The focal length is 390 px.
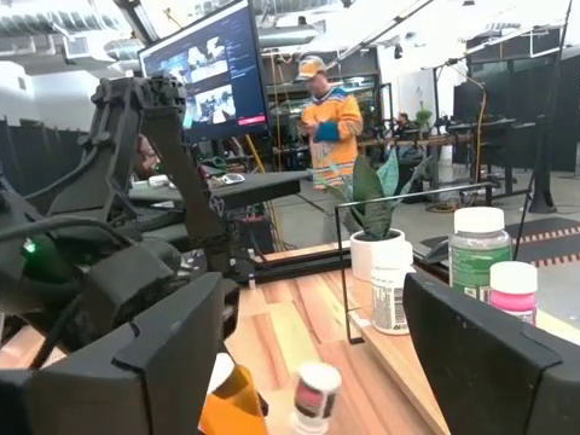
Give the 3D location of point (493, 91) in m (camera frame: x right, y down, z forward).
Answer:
(1.982, -1.228, 3.813)

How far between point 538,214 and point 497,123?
0.927 metres

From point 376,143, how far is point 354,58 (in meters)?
1.228

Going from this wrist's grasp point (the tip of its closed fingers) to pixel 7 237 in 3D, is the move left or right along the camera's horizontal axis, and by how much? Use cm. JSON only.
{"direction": "left", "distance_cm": 18.4}

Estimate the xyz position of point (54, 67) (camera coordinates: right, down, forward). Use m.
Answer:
(-2.636, -1.688, 4.283)

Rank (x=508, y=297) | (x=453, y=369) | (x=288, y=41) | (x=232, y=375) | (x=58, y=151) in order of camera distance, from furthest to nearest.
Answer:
(x=288, y=41), (x=58, y=151), (x=508, y=297), (x=232, y=375), (x=453, y=369)

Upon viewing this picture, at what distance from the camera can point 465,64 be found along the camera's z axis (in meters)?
4.416

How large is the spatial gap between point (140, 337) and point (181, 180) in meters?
0.569

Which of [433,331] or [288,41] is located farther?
[288,41]

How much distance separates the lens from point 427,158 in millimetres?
4182

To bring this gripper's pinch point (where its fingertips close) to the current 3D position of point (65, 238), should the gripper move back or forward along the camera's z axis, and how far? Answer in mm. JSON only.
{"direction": "forward", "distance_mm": 180}

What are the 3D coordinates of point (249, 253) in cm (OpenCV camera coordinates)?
(-8.3, 7.3, 79.6)

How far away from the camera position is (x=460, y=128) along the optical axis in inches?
155.65

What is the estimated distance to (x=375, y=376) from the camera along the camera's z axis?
0.425m

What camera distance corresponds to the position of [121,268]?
24.8 cm

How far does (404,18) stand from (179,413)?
5244 millimetres

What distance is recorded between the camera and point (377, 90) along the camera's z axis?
4822 millimetres

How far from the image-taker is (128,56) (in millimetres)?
4512

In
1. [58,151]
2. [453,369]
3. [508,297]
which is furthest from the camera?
[58,151]

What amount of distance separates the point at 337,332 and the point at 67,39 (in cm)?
489.6

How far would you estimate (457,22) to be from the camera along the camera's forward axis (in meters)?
4.640

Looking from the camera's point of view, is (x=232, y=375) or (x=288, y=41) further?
(x=288, y=41)

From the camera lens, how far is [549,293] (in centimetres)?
227.4

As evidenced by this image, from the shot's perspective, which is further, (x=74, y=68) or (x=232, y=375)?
(x=74, y=68)

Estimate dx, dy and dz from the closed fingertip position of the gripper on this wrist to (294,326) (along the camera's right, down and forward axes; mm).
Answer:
(-2, 138, 450)

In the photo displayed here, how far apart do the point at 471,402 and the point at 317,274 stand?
2.243ft

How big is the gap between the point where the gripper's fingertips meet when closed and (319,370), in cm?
25.7
